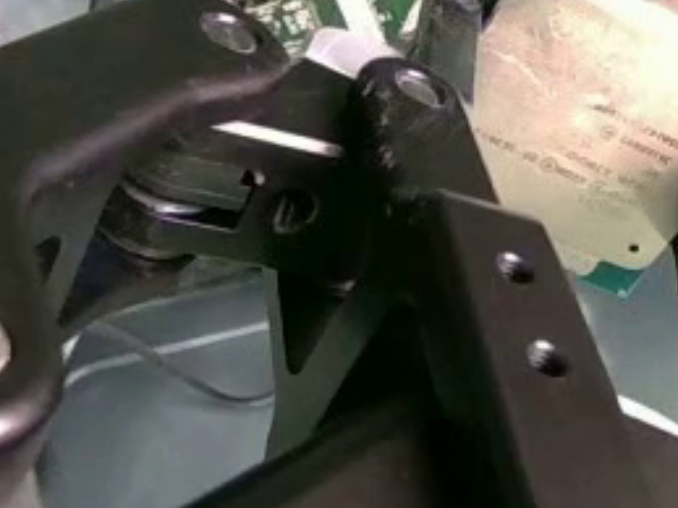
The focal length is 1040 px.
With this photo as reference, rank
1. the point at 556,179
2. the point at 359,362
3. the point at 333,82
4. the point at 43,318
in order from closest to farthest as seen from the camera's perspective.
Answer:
the point at 43,318, the point at 359,362, the point at 333,82, the point at 556,179

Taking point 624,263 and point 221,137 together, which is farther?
point 624,263

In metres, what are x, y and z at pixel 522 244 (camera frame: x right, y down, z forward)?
(0.016, -0.001, 0.092)

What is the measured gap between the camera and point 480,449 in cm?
7.3

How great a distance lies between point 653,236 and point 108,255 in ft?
0.256

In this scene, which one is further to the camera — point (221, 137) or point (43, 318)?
point (221, 137)

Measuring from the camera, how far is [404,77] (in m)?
0.120

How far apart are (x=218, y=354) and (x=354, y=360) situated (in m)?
0.245

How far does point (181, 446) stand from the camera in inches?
12.40

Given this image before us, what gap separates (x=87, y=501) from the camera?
1.032ft

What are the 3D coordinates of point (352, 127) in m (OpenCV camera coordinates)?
(0.002, -0.014, 0.117)

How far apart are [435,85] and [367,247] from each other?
0.024 meters

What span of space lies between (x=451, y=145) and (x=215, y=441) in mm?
216

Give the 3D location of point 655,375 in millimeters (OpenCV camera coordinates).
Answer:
(80, 31, 259)

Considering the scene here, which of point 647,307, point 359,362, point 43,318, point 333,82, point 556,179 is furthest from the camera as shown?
point 647,307

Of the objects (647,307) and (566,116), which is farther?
(647,307)

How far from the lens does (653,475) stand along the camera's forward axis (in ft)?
0.266

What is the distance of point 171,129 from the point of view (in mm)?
100

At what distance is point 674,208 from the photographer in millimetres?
145

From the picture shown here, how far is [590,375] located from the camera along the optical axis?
0.261 ft

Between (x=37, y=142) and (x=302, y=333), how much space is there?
1.61 inches

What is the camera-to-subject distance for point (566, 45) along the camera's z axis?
0.449 ft

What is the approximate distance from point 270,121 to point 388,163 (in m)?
0.016
